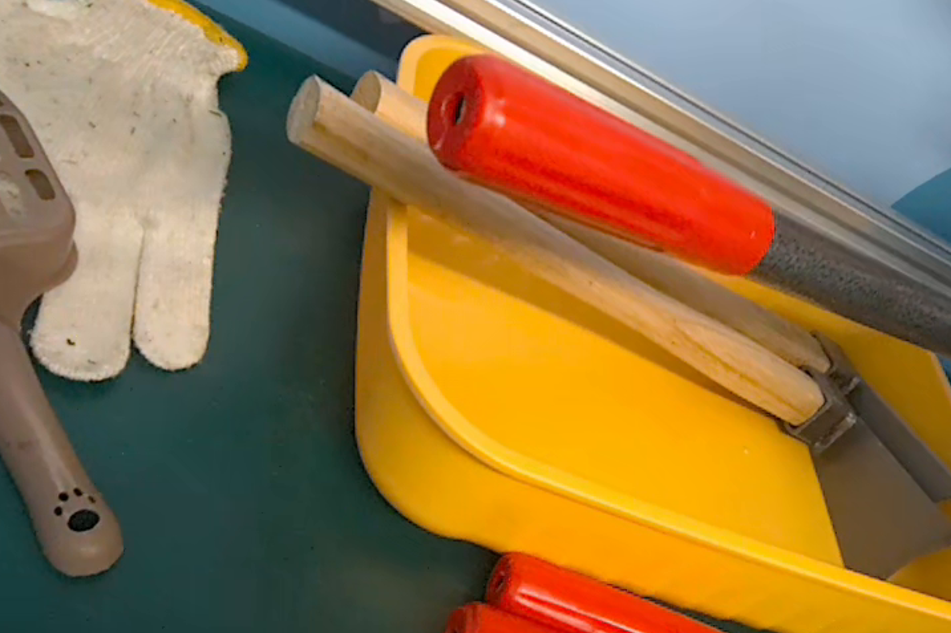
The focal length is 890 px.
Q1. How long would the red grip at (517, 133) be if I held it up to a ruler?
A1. 0.124 m

